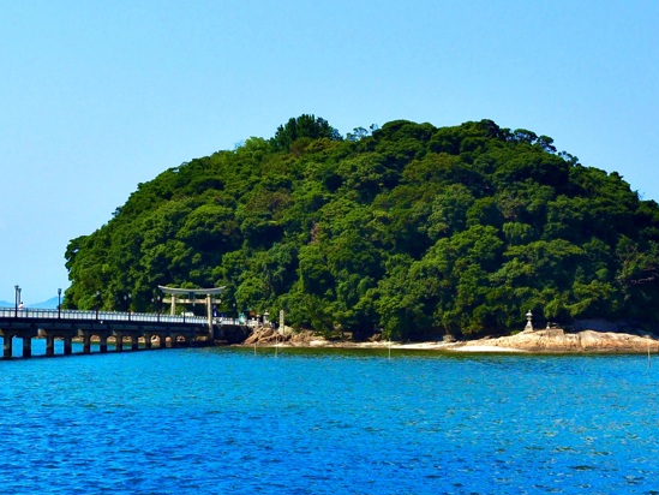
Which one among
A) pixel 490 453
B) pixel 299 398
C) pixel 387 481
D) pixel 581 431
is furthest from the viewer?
pixel 299 398

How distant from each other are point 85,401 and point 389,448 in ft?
86.1

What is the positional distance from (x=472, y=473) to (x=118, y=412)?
25376mm

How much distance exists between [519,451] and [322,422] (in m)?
11.8

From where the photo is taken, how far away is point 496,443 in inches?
1967

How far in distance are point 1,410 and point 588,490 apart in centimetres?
3444

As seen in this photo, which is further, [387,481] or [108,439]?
[108,439]

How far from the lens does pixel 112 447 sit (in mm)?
46399

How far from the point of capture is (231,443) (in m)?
48.1

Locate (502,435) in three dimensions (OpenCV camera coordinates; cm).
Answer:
(749, 819, 5316)

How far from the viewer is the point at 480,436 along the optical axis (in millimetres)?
52511

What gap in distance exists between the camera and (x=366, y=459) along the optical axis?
43883 millimetres

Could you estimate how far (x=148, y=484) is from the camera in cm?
3714

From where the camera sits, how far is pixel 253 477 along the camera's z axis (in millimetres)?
38966

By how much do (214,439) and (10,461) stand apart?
10.2 meters

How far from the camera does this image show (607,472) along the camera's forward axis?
42329mm

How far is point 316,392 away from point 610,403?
17.7 metres

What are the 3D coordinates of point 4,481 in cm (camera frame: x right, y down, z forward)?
(-1026, 738, 3732)

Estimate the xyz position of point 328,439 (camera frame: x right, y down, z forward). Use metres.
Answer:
(-0.05, 7.93, 50.00)

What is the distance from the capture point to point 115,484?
121 ft

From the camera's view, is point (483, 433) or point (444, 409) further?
point (444, 409)

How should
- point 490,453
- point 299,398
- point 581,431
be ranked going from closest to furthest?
point 490,453 → point 581,431 → point 299,398

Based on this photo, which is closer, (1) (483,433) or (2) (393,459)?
(2) (393,459)
